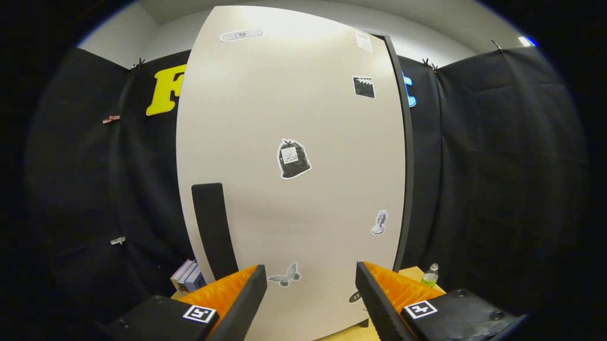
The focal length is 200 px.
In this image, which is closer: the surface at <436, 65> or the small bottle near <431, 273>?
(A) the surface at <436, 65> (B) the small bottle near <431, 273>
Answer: B
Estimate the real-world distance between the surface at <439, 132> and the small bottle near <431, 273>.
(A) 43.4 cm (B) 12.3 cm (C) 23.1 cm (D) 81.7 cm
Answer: D
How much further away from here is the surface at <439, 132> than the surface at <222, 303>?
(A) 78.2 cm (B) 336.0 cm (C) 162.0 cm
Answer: A
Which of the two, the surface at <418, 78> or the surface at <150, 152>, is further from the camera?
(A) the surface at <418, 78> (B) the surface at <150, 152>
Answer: A
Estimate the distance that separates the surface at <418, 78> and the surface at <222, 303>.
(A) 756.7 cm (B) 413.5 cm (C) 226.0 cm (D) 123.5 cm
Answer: D
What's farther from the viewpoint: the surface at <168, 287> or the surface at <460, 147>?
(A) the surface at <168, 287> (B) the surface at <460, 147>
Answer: B
